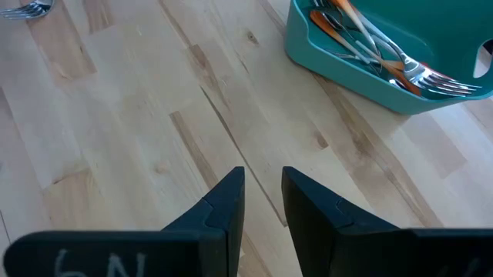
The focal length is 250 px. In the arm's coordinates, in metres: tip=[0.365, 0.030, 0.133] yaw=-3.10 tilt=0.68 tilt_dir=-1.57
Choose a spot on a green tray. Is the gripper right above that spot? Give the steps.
Green tray: at (441, 31)
Where the gripper would land: (250, 203)
Offset right in the picture ≈ 0.227 m
Offset up in the picture ≈ 0.199 m
Picture right, in the arm's axes = (cos(yaw), sin(yaw)) = (cos(-3.10), sin(-3.10)) = (-0.999, -0.042)
Picture up, in the arm's axes = (-sin(yaw), cos(yaw)) = (0.042, -0.999)
Move = offset right × picture right + offset up × picture up = 0.227 × (-0.999, -0.042) + 0.199 × (0.042, -0.999) = (-0.218, -0.208) m
New position = tip + move = (0.365, 0.030) + (-0.218, -0.208) = (0.147, -0.178) m
Length of the move = √((-0.218)² + (-0.208)²) = 0.301 m
Lined up (within 0.02 m)? 0.301 ≥ 0.02, so no
